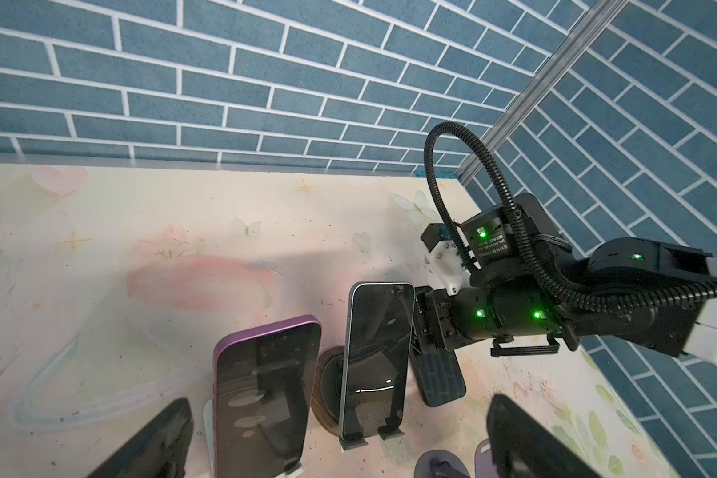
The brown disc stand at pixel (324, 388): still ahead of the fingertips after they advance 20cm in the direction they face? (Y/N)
N
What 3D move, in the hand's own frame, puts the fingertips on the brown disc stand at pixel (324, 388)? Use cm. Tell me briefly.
Move 1.7cm to the left, 21.0cm down and 16.1cm forward.
